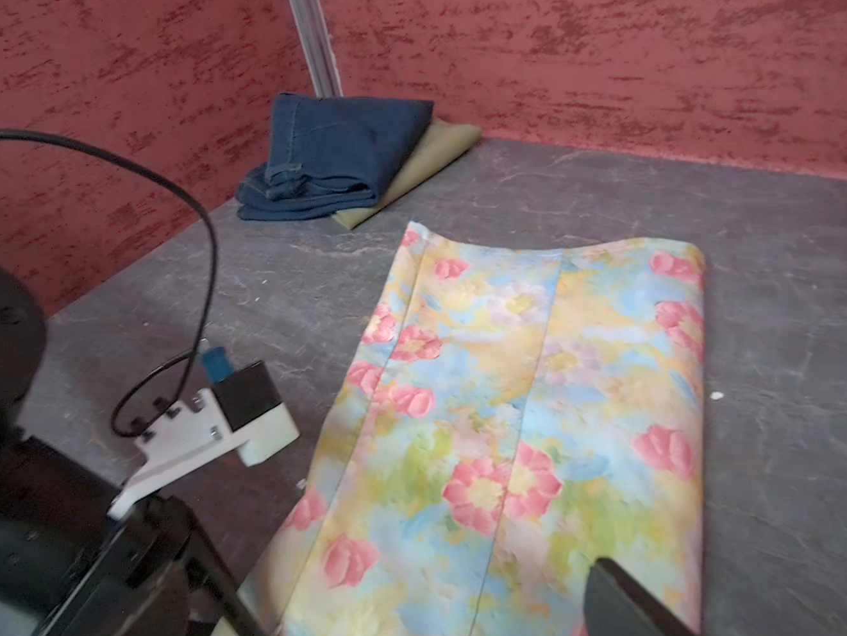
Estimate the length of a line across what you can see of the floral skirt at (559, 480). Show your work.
Actual size: about 23.5 cm
Endpoints: (308, 478), (701, 482)
Size in pixels = sqrt((701 - 308)^2 + (482 - 478)^2) = 393 px
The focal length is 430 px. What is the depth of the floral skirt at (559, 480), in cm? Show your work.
Depth = focal length * actual size / size in pixels = 430 * 23.5 / 393 = 25.7 cm
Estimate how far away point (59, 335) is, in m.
0.528
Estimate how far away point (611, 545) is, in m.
0.226
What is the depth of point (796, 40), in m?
0.378
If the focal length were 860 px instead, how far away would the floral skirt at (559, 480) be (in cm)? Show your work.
Depth = focal length * actual size / size in pixels = 860 * 23.5 / 393 = 51.4 cm
